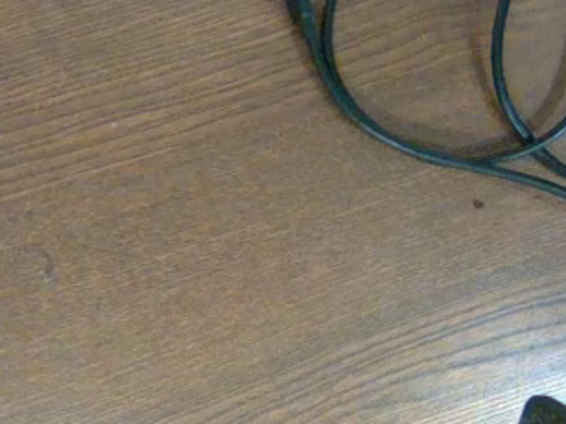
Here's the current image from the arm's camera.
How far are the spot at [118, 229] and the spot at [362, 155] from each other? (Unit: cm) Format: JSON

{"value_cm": 14}

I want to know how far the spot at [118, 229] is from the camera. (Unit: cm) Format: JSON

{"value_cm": 31}

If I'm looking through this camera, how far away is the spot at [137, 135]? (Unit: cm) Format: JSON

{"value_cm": 31}

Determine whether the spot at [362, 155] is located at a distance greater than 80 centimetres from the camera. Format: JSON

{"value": false}

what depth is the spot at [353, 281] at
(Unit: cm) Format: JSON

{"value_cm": 32}

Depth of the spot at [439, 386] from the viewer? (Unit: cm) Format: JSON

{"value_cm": 33}

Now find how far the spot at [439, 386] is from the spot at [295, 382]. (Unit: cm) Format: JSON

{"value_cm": 8}

